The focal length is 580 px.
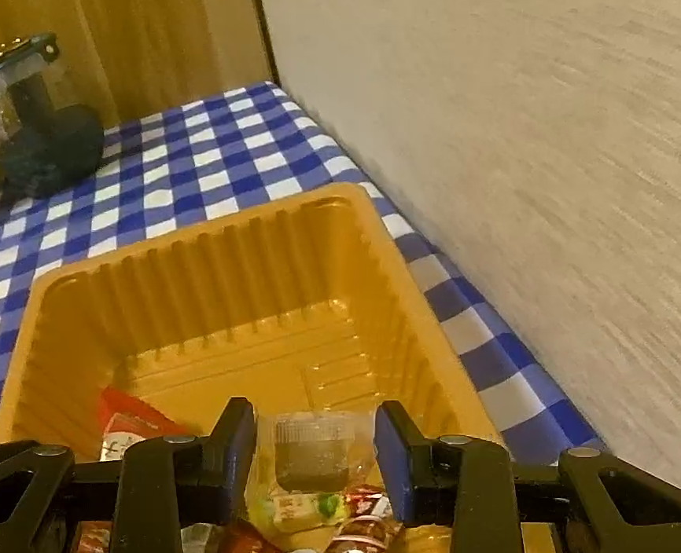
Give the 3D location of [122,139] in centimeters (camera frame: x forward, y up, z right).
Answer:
(65.6, 16.4, -25.9)

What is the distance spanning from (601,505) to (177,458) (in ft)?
0.220

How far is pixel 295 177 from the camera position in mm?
501

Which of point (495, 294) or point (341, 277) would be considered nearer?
point (495, 294)

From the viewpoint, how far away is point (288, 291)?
1.182 feet

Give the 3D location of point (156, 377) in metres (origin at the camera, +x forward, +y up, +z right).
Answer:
(0.341, -0.061, -0.111)

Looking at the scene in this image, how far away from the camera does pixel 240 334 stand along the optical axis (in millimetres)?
358

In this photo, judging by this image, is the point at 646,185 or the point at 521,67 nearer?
the point at 646,185

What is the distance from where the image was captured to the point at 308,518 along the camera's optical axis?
238mm

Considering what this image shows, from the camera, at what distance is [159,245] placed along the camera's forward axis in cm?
33.8

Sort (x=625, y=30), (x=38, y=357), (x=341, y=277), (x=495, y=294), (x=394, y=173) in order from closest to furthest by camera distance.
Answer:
(x=625, y=30)
(x=38, y=357)
(x=495, y=294)
(x=341, y=277)
(x=394, y=173)

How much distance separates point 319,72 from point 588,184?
36.9cm

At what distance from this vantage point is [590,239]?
0.733ft

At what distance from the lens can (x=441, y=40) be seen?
284mm

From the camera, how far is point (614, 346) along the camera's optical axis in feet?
0.751

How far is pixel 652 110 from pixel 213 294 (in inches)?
10.49

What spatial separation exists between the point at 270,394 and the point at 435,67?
0.199 meters

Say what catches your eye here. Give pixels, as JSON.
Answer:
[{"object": "clear-wrapped snack", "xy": [309, 449]}]
